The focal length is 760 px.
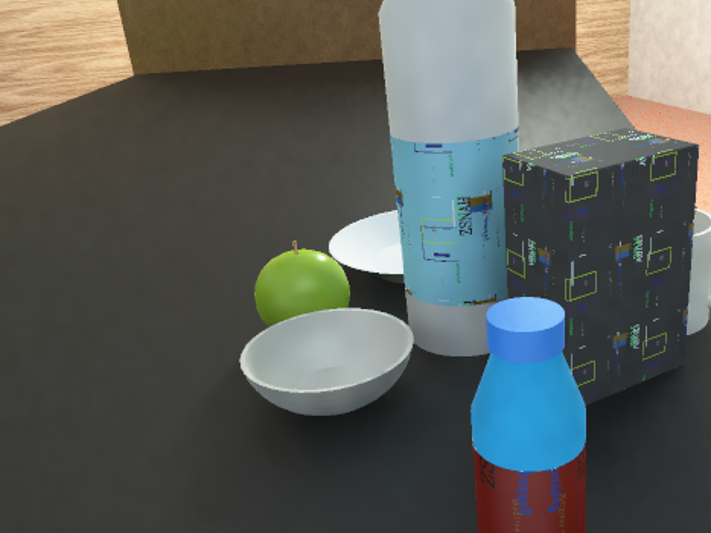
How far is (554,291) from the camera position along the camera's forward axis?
0.440 m

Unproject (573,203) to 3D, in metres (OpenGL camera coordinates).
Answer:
(0.119, 0.035, -0.409)

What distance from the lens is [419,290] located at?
0.538 meters

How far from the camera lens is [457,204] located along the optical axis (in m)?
0.497

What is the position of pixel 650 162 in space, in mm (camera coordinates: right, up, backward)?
(169, 60, -423)

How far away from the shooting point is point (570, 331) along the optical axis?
43.7 cm

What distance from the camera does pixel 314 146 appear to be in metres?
1.192

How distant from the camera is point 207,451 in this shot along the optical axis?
1.553 feet

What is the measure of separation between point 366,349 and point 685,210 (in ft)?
0.769

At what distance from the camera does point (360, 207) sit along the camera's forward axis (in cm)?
88.7

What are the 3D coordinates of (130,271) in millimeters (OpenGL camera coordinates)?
(-216, -5, -775)

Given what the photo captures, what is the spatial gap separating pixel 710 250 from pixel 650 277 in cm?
9.3

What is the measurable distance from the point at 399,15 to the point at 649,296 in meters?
0.230

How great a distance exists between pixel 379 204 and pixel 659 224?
18.74 inches

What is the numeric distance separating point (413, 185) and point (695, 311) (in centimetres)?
22.2

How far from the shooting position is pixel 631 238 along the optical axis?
43.5 centimetres

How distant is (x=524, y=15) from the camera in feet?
6.455
